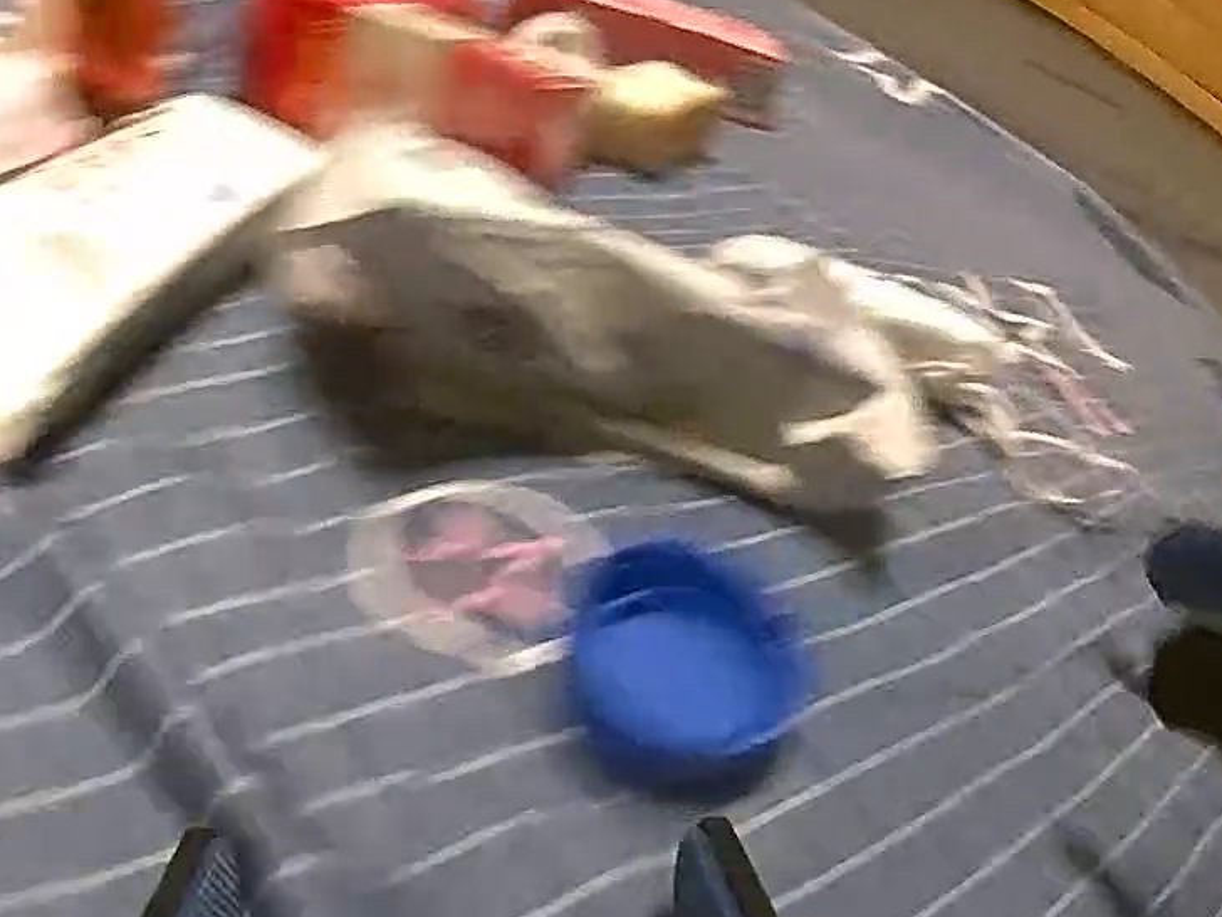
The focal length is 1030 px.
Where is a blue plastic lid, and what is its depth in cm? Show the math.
Location: (684, 665)
Edges: (568, 626), (797, 718)
Apparent size = √((797 - 568)² + (718 - 626)²) = 247 px
Real size ≈ 4.0 cm
Distance = focal length × real size / apparent size = 1030 × 4.0 / 247 = 16.7 cm
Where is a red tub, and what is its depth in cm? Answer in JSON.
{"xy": [348, 2], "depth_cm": 24.7}
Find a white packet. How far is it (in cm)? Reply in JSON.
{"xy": [54, 279], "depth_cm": 17.1}
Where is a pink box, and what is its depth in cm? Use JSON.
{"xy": [650, 36], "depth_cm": 39.0}
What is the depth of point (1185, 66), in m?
1.078
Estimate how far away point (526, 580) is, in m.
0.178
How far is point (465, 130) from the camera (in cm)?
23.7
